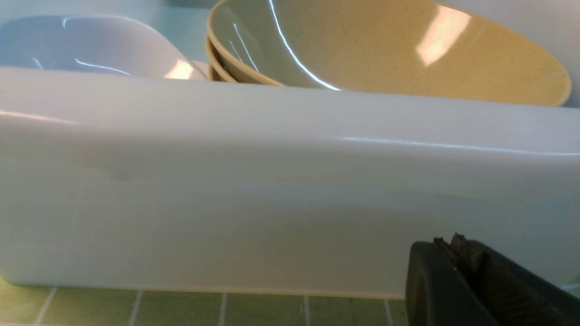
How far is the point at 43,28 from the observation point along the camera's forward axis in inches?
10.57

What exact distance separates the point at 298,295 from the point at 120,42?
215 millimetres

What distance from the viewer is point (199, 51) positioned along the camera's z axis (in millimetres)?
478

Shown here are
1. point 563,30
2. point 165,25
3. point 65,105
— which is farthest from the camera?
point 165,25

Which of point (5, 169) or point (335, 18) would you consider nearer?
point (5, 169)

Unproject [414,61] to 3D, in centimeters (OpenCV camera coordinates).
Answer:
(10.3, -8.9, 34.5)

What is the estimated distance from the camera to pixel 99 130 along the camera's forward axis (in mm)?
135

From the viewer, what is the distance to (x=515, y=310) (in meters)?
0.083

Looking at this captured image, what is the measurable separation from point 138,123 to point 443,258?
3.96 inches

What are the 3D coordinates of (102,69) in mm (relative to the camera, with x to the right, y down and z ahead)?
(-138, -72, 299)

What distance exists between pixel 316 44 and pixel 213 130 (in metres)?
0.231

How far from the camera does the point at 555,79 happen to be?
244mm

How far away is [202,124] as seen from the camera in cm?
13.6

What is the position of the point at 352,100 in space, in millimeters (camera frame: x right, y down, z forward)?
(22, -25, 148)

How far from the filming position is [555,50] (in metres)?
0.277

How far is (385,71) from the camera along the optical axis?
0.351 meters

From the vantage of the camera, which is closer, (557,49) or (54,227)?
(54,227)

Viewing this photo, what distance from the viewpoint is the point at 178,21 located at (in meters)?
0.535

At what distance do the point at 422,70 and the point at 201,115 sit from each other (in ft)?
0.840

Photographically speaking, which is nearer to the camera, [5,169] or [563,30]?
[5,169]

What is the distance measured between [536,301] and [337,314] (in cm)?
15.5

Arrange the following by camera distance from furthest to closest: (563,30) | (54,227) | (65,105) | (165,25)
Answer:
(165,25), (563,30), (54,227), (65,105)

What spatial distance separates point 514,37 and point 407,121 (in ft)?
0.669
